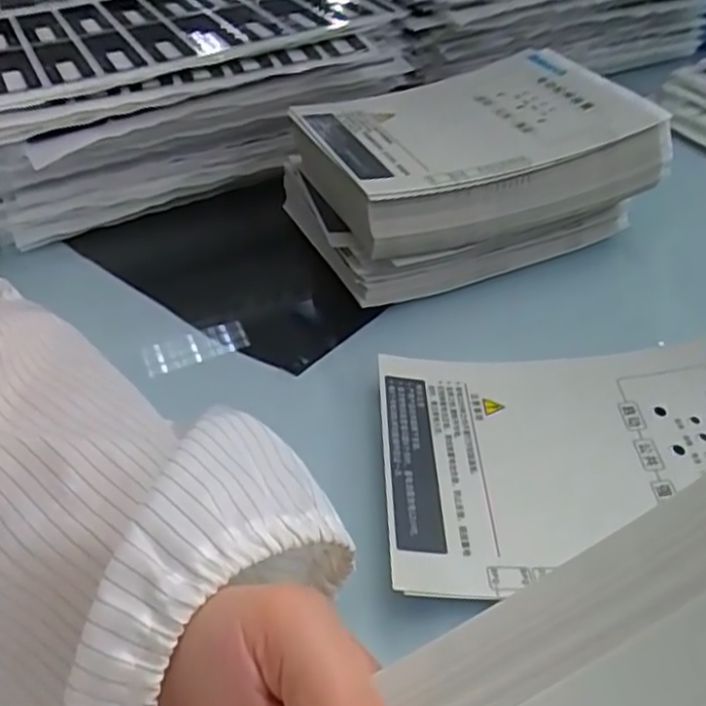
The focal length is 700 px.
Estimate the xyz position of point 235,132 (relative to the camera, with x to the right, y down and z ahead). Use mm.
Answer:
(-80, -150, 474)

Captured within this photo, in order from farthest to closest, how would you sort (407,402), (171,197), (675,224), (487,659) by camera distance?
(171,197), (675,224), (407,402), (487,659)

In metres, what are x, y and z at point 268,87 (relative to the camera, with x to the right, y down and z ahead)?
(-0.055, -0.175, 0.458)

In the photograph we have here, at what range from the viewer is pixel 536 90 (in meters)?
0.43

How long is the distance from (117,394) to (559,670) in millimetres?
199

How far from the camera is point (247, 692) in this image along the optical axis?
0.550ft

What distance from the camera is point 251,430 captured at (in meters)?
0.24

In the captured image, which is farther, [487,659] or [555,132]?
[555,132]

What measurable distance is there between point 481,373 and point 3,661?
23.0 centimetres

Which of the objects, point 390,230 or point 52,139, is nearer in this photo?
point 390,230

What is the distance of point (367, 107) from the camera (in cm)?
43.5

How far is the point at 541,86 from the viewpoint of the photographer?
0.44 metres

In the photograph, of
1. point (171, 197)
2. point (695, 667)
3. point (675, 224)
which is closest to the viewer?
point (695, 667)

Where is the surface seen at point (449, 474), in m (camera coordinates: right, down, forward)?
(0.041, 0.051, 0.295)

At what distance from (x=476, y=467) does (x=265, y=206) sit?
29.1 cm

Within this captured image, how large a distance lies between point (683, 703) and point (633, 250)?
0.35 metres

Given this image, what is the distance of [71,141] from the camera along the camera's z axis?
420 millimetres

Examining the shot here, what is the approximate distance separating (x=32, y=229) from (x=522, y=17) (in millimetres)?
390

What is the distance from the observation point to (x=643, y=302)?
0.45m

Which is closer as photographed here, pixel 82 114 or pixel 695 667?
pixel 695 667

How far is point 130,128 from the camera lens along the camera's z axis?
1.414ft

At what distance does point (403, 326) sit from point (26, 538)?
230 mm

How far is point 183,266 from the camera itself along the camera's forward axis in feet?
1.68
